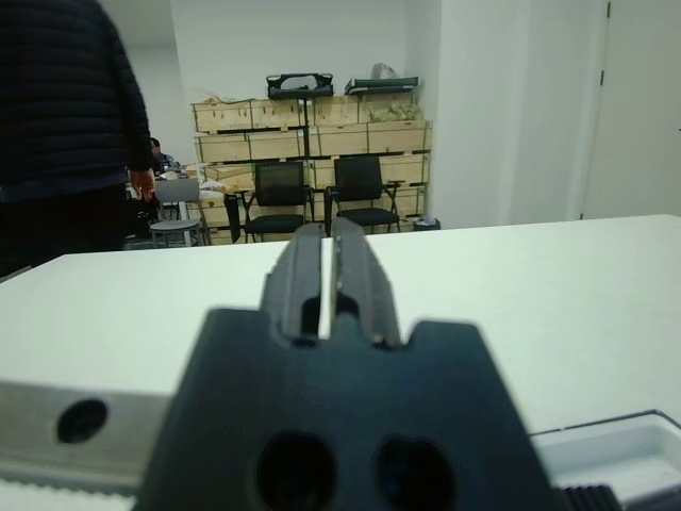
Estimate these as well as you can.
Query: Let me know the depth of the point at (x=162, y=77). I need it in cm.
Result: 358.0 centimeters
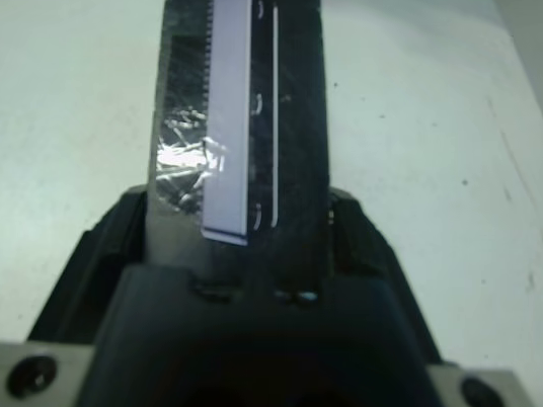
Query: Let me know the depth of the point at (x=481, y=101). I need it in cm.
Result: 22.4 centimeters
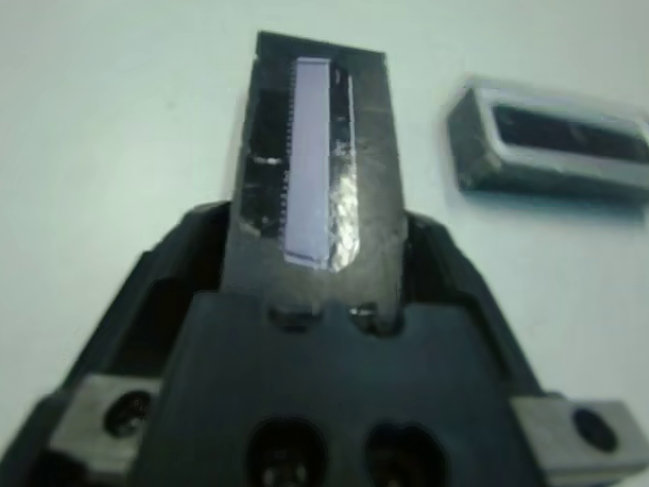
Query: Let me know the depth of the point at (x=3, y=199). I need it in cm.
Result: 9.7 centimeters
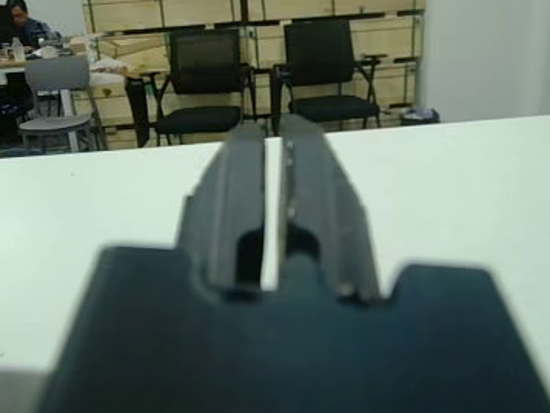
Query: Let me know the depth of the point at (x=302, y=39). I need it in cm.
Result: 228.8 centimeters
